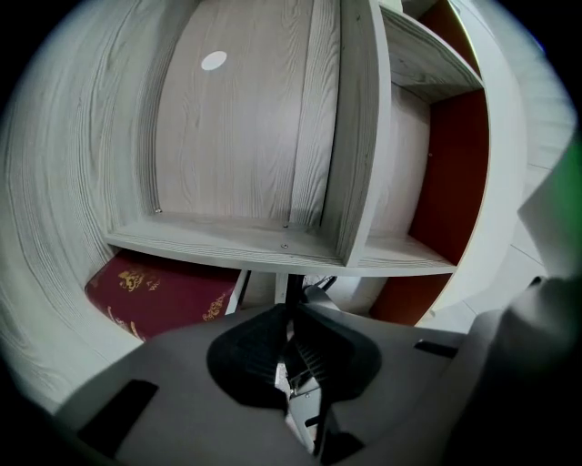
Please report the distance between the lens and the spot at pixel column 339, row 308. 35.3 centimeters
What distance is the spot at pixel column 239, row 163 from the camera at? 19.3 centimeters
Give me the range from the camera to the spot at pixel column 269, row 121. 16.9 centimeters
Give me the range from the camera to the spot at pixel column 271, row 174. 20.4 centimeters
Work out whether the spot at pixel column 226, row 119 or the spot at pixel column 336, row 258 is the more distant one. The spot at pixel column 226, row 119
What is the distance between the camera and the spot at pixel column 271, row 108? 16.1 centimeters
Can you estimate how far the spot at pixel column 226, row 119 is from the spot at pixel column 271, row 108? 7.0 centimeters
